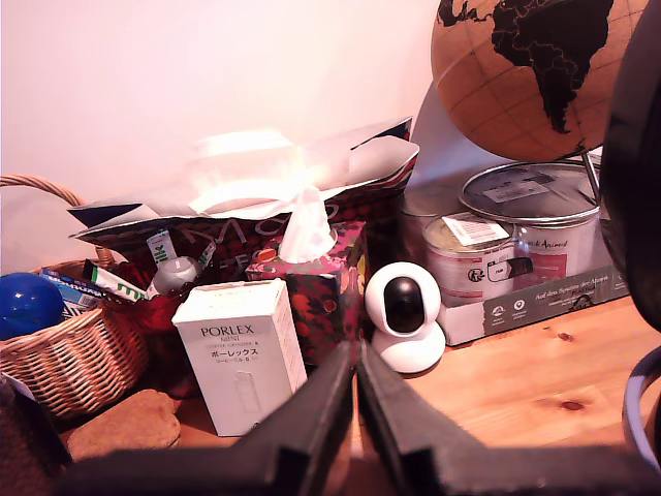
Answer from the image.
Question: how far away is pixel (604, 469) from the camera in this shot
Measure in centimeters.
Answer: 5.3 cm.

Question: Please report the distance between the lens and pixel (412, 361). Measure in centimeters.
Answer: 40.7 cm.

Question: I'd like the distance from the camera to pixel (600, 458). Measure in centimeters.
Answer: 5.5 cm.

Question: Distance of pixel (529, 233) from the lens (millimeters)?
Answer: 432 mm.

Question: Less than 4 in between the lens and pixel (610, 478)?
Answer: Yep.

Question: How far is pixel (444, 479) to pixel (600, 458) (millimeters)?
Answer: 19 mm.

